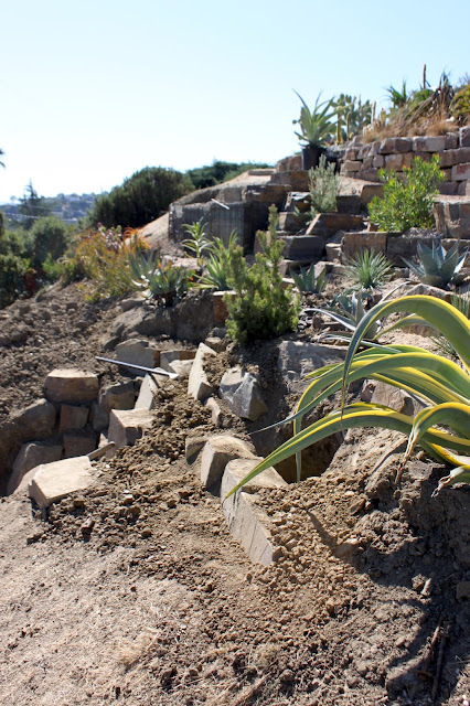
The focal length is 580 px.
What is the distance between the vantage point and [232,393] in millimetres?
4336

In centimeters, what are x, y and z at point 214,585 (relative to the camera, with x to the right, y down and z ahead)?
(-9, 99, 246)

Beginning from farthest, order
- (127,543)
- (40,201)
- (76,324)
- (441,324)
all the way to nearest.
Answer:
(40,201) > (76,324) > (127,543) > (441,324)

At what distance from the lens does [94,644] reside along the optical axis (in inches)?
90.7

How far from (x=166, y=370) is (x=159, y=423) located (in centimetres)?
139

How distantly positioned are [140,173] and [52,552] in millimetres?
16034

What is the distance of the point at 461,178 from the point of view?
8.60m

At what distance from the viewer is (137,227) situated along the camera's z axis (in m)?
15.9

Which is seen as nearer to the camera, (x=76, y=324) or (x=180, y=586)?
(x=180, y=586)

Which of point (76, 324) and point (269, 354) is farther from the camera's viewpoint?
point (76, 324)

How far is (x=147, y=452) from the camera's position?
3955 millimetres

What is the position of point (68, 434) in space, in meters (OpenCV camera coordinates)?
(-1.65, 0.81, 5.77)

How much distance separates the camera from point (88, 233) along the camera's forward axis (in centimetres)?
1042

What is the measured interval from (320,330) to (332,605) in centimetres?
272

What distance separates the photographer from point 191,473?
3623mm

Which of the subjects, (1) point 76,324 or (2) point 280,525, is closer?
(2) point 280,525

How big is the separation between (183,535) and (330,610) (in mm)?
1016

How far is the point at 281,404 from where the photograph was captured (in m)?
4.07

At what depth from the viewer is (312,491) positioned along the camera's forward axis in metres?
2.89

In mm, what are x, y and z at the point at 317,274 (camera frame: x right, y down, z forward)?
(929, -891, 6551)

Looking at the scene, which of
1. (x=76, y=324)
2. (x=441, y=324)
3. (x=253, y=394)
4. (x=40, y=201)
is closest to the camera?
(x=441, y=324)

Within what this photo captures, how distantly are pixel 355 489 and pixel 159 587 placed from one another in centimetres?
99

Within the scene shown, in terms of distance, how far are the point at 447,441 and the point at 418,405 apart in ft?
2.25
